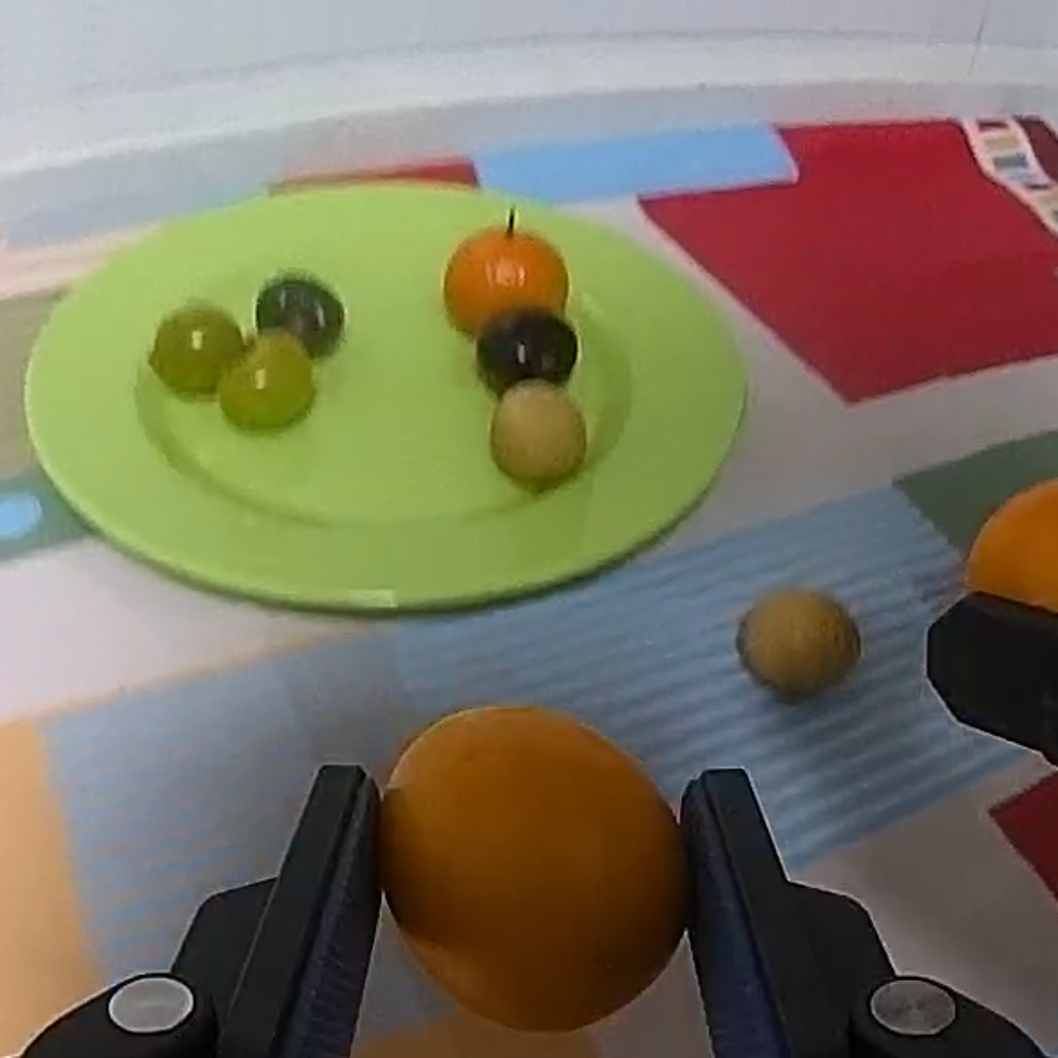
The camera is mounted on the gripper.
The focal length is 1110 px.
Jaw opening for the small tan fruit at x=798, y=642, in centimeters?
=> ~2.9 cm
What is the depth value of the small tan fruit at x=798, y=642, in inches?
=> ~10.1 in
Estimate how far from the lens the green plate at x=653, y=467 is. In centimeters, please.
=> ~30.9 cm
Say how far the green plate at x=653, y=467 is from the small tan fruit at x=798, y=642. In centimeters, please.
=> ~7.4 cm
